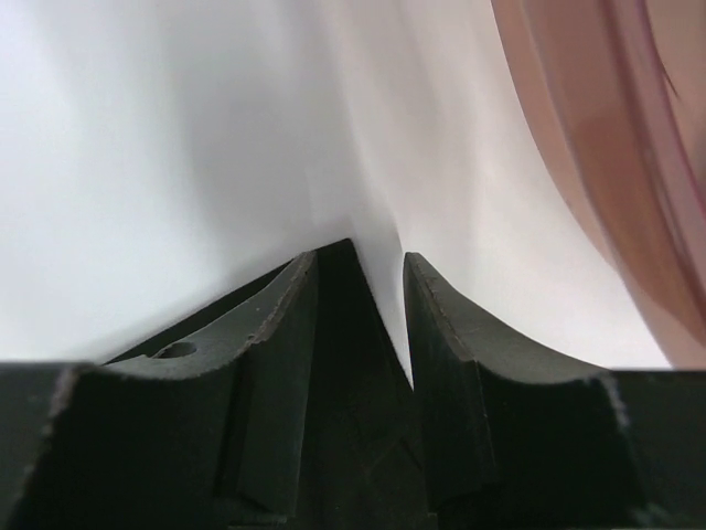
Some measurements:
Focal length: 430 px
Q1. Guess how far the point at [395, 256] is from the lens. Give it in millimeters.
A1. 187 millimeters from the camera.

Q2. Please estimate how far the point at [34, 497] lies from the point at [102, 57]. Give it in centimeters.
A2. Looks like 19.2 centimeters.

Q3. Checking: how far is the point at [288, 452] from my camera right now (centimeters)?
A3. 10.0 centimeters or so.

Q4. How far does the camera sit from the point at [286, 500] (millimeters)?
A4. 102 millimeters from the camera.

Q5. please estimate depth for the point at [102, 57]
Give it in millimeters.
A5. That's 168 millimeters.

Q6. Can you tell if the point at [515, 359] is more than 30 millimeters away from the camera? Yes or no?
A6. Yes

